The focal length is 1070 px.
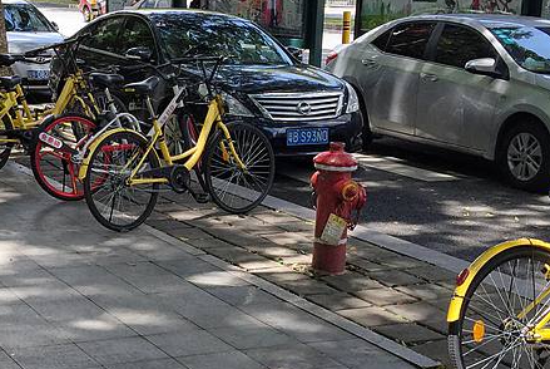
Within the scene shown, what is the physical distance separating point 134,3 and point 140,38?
31.0 feet

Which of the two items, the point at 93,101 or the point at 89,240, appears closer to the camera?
the point at 89,240

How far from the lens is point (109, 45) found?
467 inches

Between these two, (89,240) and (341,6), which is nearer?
(89,240)

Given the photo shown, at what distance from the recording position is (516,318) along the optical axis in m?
4.76

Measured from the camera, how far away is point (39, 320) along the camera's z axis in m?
5.72

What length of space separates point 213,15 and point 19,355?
23.6 feet

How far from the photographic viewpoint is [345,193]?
22.1ft

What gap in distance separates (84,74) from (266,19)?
7.70 m

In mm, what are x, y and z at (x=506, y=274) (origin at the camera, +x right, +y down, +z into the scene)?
(995, 390, 4763)

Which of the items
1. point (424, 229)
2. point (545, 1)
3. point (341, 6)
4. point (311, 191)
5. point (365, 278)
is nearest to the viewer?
point (365, 278)

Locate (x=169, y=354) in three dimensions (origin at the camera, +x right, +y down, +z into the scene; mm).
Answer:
(-528, 854, 5351)

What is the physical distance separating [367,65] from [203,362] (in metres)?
7.14

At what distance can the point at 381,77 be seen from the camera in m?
11.7

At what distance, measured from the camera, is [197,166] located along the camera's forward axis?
27.8ft

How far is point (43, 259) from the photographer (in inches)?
274

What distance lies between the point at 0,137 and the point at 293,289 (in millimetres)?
3811

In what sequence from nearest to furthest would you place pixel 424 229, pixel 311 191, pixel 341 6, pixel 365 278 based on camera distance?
pixel 365 278
pixel 424 229
pixel 311 191
pixel 341 6

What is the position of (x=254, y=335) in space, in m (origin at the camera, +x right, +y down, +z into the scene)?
(-0.11, 0.81, 5.74)

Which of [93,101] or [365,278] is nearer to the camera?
[365,278]

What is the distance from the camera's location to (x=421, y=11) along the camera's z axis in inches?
580

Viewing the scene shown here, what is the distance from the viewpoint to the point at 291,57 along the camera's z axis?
11.5 meters

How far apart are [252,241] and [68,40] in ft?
17.7
